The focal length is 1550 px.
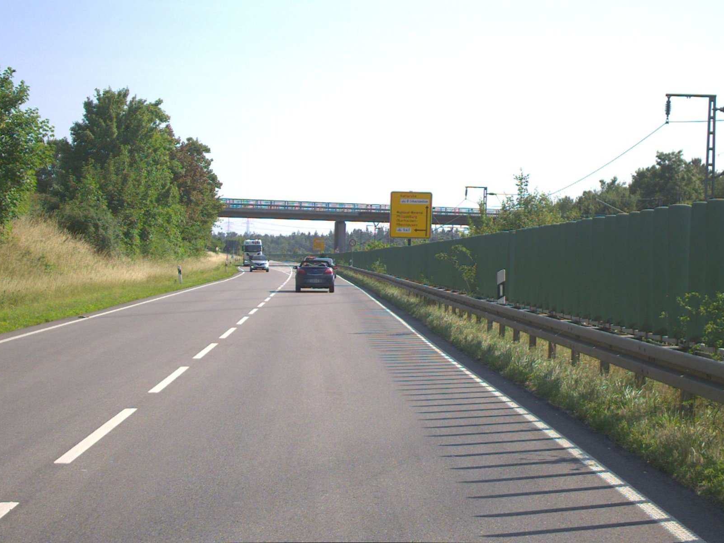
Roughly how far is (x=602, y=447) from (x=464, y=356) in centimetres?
1203

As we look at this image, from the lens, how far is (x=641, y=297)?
15878mm

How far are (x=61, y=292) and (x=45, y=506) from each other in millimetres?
37756

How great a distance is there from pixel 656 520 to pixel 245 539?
2420mm

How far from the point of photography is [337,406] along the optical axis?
16.2 metres

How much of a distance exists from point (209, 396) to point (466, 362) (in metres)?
6.77

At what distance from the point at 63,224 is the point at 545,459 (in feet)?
211

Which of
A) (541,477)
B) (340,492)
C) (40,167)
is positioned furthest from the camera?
(40,167)

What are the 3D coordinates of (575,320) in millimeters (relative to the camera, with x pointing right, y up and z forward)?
(2813, -641, 20483)

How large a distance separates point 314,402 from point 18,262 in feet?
121

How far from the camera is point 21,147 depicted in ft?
179

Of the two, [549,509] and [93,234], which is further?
[93,234]

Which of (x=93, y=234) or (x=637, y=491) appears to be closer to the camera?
(x=637, y=491)

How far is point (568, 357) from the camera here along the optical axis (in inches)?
853

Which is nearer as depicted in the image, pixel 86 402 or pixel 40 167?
pixel 86 402

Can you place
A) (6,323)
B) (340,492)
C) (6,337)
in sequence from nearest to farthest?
1. (340,492)
2. (6,337)
3. (6,323)

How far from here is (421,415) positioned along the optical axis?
1513 centimetres

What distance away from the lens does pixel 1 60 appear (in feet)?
180

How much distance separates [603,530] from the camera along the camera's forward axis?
875cm

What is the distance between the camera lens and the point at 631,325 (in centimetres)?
1655

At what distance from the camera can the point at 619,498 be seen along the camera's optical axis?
9.83 meters

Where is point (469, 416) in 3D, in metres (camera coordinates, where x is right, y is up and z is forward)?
(1.04, -1.40, 15.03)

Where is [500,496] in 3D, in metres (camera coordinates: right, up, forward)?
(0.88, -1.43, 9.93)
